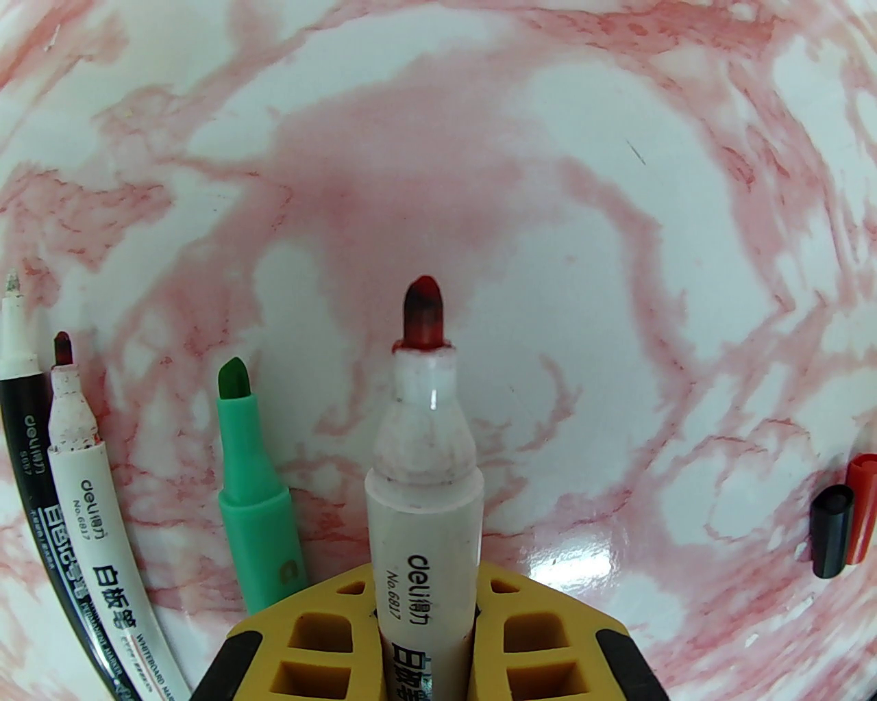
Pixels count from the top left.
Query: If the image were rotated 180 degrees, which side of the white pen seen at (77,454) would the green pen seen at (257,507) be on, left or right?
Result: left
Query: Reading this image like a line of Arabic text, which would you reach first, the green pen seen at (257,507) or the white pen seen at (77,454)?
Result: the green pen
